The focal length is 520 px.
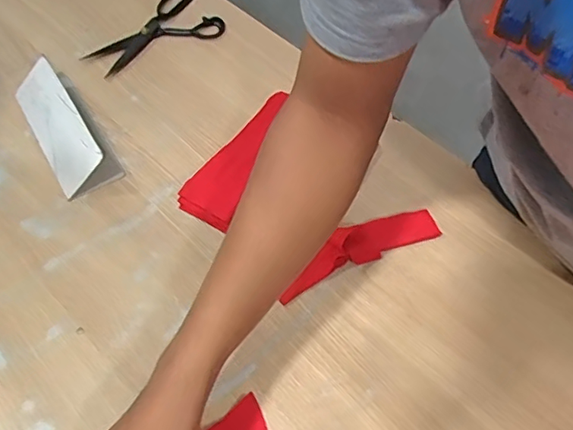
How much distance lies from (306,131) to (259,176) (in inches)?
2.02

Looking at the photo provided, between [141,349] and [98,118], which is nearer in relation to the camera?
[141,349]

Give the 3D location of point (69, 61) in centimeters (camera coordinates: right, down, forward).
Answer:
(-31.9, -22.5, 76.3)

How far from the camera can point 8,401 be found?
0.486 metres

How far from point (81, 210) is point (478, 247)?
1.522ft

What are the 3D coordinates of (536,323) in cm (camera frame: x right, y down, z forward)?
(26.1, 11.3, 54.9)

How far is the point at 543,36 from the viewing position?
0.895 ft

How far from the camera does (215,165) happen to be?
24.44 inches

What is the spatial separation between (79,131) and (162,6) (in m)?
0.288

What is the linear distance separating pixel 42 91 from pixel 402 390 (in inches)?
22.54

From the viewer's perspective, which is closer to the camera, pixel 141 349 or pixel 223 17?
pixel 141 349

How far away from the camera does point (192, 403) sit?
1.190ft

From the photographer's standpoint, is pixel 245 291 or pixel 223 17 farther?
pixel 223 17

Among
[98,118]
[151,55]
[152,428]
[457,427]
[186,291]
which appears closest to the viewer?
[152,428]

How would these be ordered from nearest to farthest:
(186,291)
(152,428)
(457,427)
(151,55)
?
(152,428) < (457,427) < (186,291) < (151,55)

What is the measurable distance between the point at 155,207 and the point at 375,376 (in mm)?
310

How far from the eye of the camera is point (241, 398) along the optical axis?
496 mm

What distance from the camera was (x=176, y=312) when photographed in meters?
0.538

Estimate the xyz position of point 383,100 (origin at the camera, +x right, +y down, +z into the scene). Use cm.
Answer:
(7.6, -8.9, 40.7)

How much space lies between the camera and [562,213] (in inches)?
16.17

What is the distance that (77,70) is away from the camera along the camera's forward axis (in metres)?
0.745

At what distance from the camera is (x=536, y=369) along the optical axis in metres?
0.526

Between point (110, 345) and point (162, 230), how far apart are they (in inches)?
5.40
